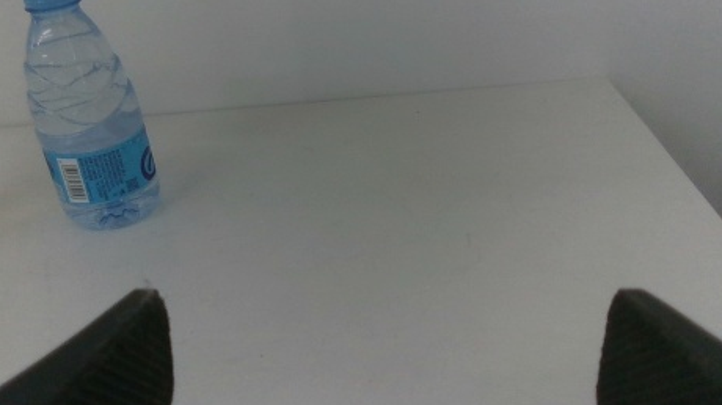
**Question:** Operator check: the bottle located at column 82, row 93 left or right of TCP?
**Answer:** left

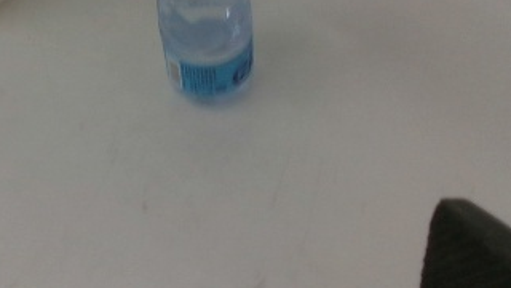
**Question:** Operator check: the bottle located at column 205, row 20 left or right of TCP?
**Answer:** right

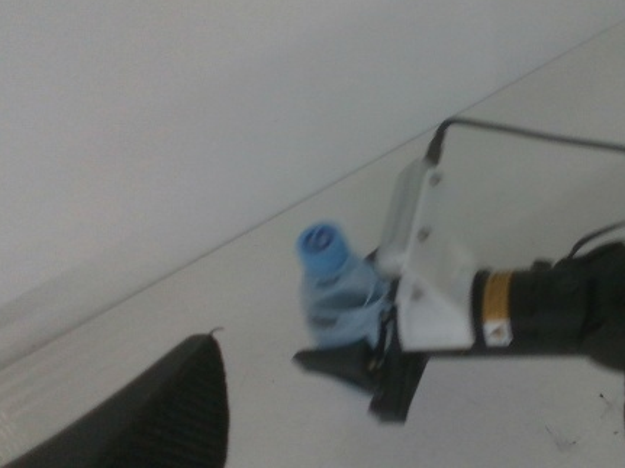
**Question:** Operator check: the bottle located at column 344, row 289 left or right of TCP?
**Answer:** left

